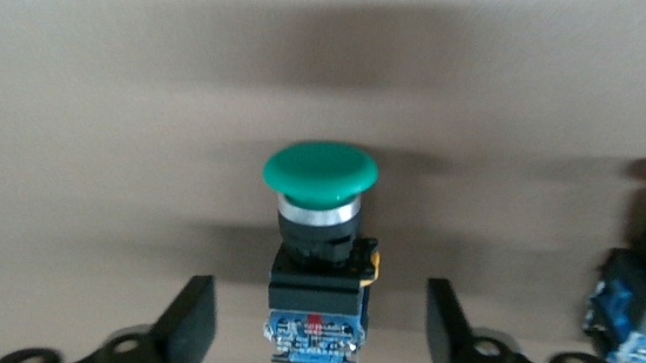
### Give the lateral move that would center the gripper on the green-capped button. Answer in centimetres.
0.1 cm left

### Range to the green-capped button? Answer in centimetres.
15.0 cm

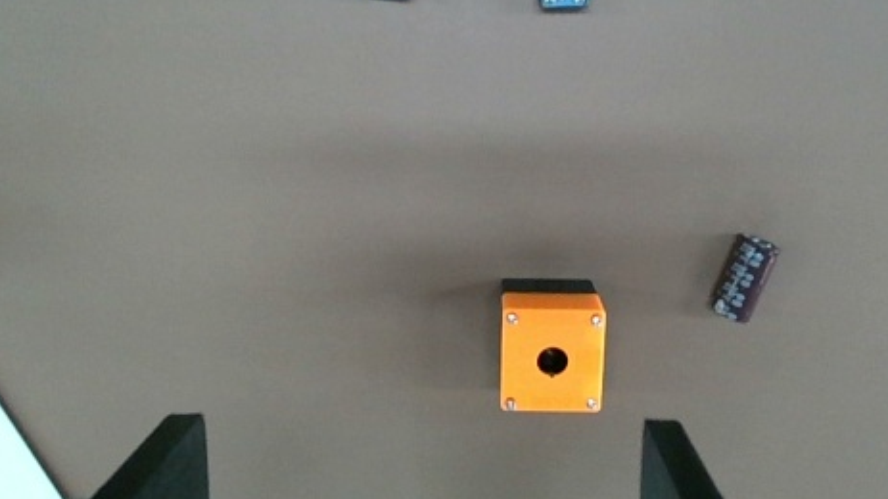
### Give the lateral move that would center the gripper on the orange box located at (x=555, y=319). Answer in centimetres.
6.6 cm right

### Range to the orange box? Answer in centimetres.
52.1 cm

